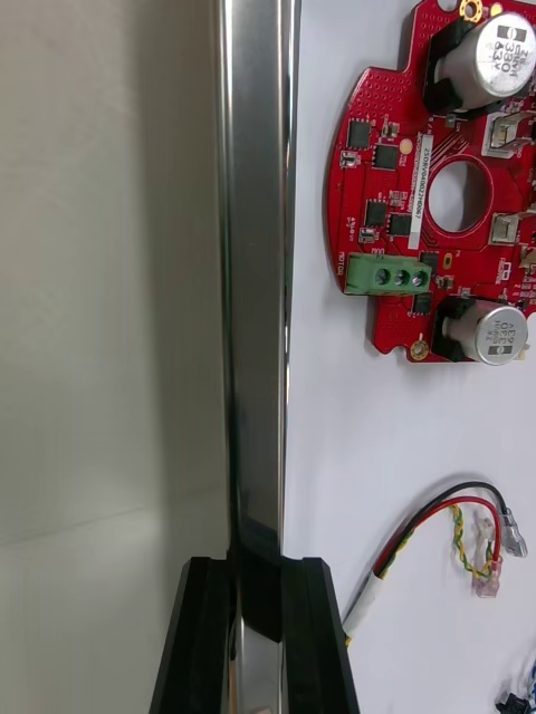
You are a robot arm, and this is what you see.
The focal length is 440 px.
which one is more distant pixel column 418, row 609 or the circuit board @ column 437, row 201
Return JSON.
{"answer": "pixel column 418, row 609"}

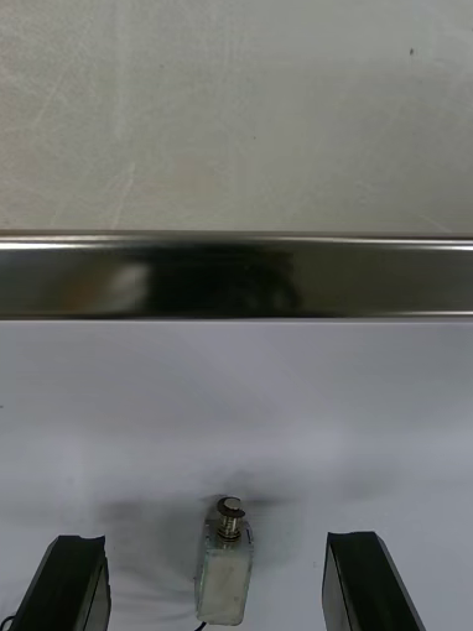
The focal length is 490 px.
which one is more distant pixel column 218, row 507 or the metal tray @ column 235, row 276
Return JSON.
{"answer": "pixel column 218, row 507"}

